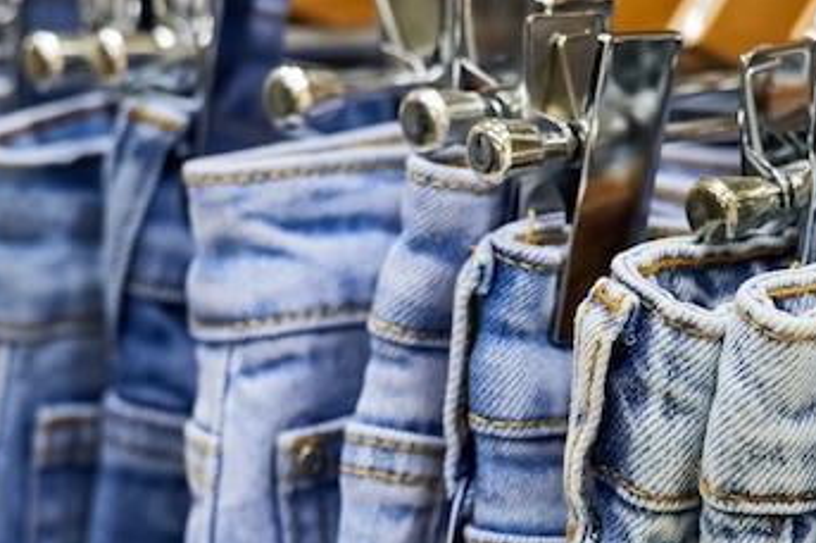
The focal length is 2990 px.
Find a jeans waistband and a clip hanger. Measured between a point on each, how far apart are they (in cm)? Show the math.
Jeans waistband: at (34, 220), depth ≈ 66.7 cm
Clip hanger: at (586, 139), depth ≈ 54.9 cm
Difference in the image plane ≈ 12.7 cm
Depth difference = 66.7 − 54.9 = 11.8 cm
Total distance = √(difference in the image plane² + depth difference²) = √(12.7² + 11.8²) = 17.3 cm
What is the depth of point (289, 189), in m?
0.598
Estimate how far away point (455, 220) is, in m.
0.564
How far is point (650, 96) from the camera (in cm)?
55.0
